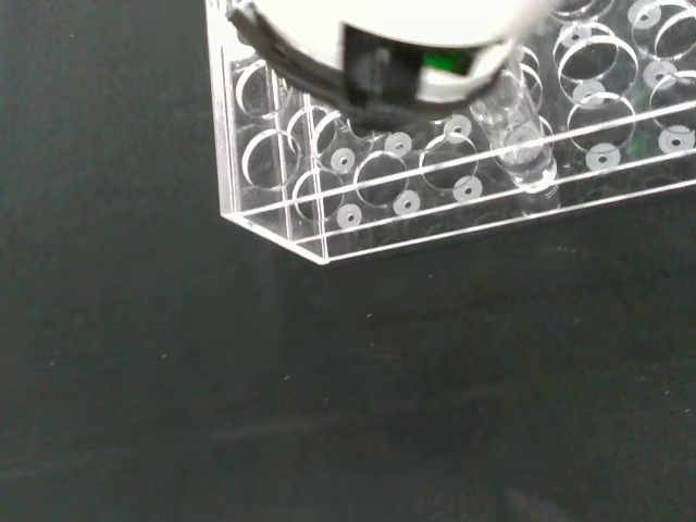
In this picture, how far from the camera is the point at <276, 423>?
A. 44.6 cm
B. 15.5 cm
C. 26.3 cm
C. 26.3 cm

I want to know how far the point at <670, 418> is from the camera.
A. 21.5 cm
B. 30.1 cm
A. 21.5 cm

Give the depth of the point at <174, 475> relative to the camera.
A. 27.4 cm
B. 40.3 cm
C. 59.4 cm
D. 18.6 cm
A. 27.4 cm

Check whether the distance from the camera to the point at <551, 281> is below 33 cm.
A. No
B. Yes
B. Yes

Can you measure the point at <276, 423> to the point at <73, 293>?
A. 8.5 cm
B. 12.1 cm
B. 12.1 cm

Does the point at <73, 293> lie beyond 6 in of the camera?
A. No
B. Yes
B. Yes

